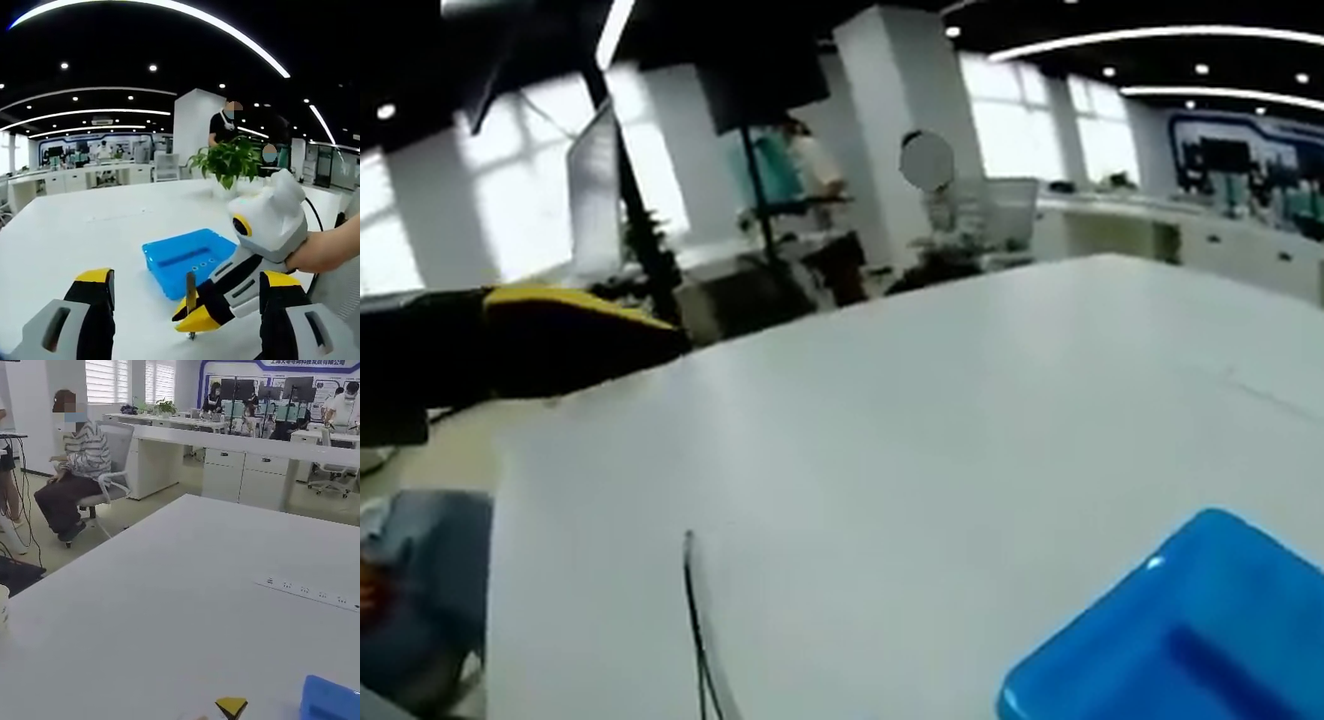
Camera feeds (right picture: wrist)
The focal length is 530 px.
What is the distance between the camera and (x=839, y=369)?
496 millimetres

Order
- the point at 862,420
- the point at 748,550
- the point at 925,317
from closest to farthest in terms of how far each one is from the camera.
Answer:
the point at 748,550
the point at 862,420
the point at 925,317

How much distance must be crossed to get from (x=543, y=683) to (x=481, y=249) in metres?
4.151

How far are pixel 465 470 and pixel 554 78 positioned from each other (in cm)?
313.3

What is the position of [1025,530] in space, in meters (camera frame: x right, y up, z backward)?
(0.092, -0.077, -0.240)

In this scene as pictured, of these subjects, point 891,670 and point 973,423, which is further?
point 973,423

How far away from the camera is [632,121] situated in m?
3.755

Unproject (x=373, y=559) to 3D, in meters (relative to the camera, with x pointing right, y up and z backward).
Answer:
(-0.671, -0.255, -0.505)

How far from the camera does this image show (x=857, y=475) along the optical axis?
0.308m

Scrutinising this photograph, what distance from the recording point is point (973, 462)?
307 mm

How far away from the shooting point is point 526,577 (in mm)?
239

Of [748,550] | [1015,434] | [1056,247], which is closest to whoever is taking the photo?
[748,550]

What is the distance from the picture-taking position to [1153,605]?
0.139 m

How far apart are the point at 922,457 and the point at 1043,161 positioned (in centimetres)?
578.9

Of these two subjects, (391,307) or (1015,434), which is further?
(1015,434)

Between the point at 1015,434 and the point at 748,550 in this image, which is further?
the point at 1015,434

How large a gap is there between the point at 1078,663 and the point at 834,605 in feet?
0.381

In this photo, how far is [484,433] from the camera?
9.066 ft

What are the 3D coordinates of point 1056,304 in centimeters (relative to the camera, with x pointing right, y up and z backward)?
(27.5, 8.2, -64.6)

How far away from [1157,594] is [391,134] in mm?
4731

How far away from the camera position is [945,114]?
12.577 feet

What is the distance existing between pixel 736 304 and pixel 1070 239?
6.403 feet

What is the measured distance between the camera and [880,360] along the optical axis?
506mm
